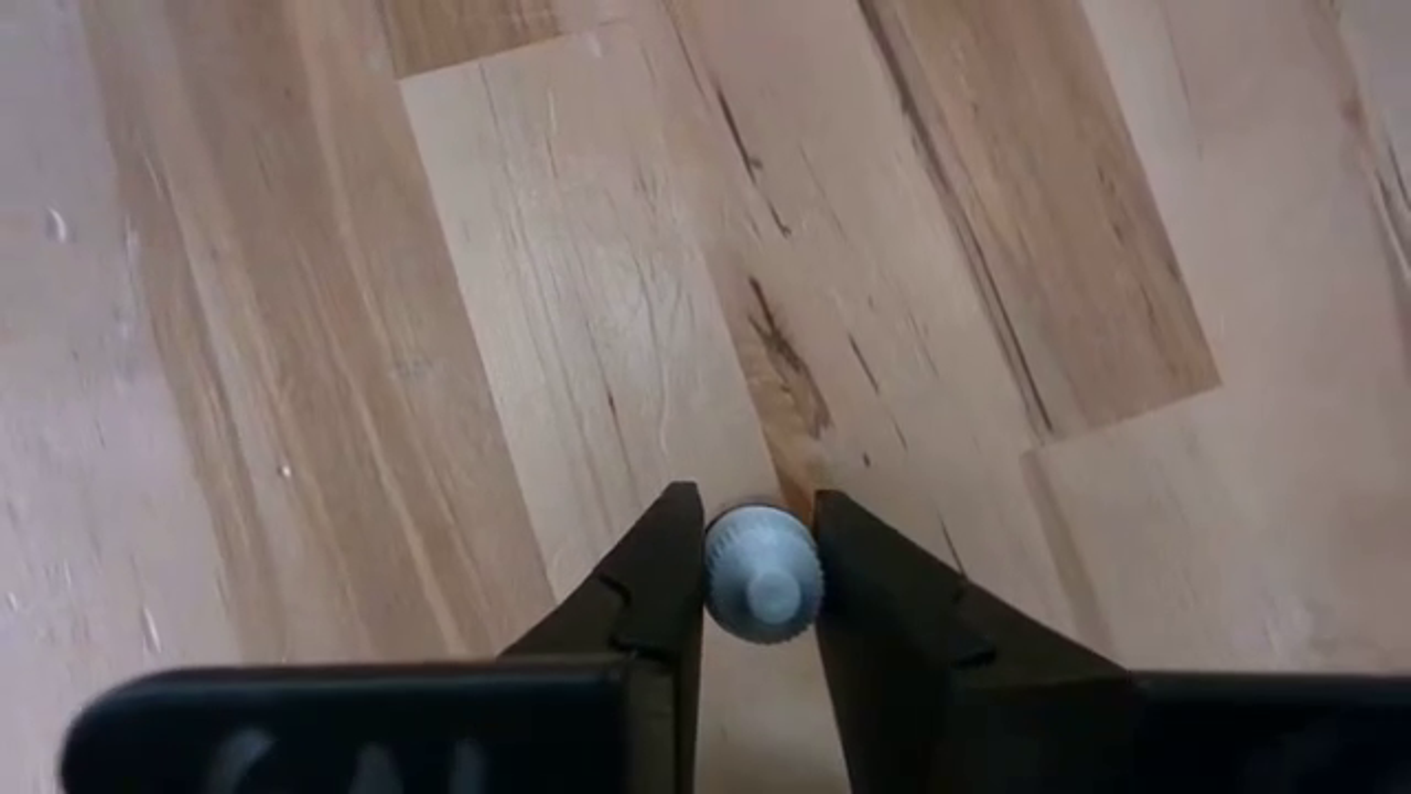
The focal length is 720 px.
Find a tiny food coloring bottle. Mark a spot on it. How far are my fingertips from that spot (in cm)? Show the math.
Where the fingertips would meet: at (777, 528), depth ≈ 11.0 cm
Tiny food coloring bottle: at (763, 578), depth ≈ 8.6 cm
Forward = object depth − fingertip depth = 8.6 − 11.0 = -2.4 cm
Right of the fingertips ≈ -0.4 cm
Down from the fingertips ≈ 0.2 cm
Distance = √(forward² + right² + down²) = √((-2.4)² + (-0.4)² + 0.2²) = 2.4 cm
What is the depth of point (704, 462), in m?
0.129
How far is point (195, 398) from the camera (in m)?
0.124
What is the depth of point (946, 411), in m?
0.132
